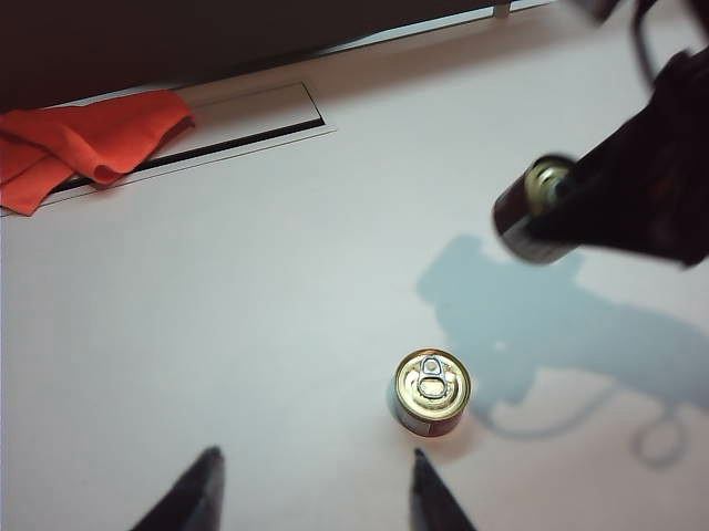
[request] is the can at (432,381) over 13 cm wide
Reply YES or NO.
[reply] NO.
